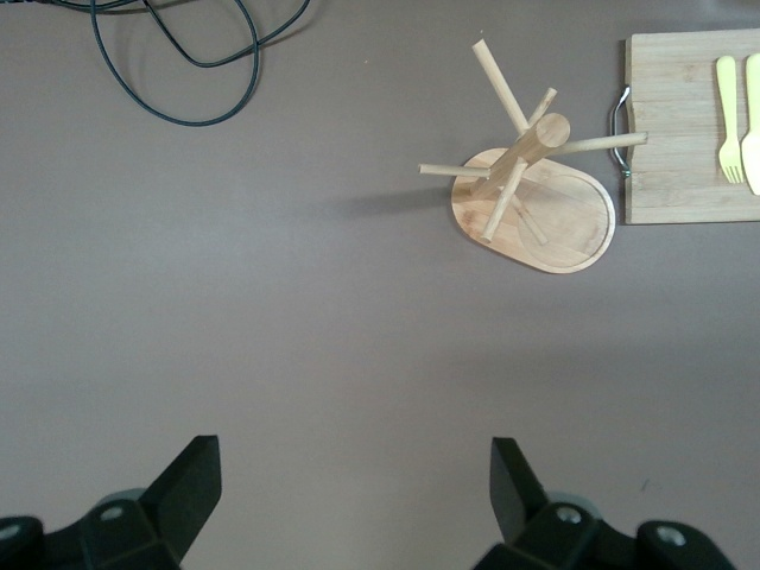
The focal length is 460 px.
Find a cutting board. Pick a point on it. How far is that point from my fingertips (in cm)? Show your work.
Where the fingertips would meet: at (354, 464), depth: about 16.4 cm
Cutting board: at (677, 184), depth: about 58.9 cm
Forward = object depth - fingertip depth = 58.9 - 16.4 = 42.5 cm
Right of the fingertips: about 38.9 cm
Down from the fingertips: about -19.8 cm
Total distance = sqrt(forward^2 + right^2 + down^2) = sqrt(42.5^2 + 38.9^2 + (-19.8)^2) = 60.9 cm
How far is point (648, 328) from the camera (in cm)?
61.8
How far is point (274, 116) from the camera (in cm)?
61.3
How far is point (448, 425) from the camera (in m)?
0.633
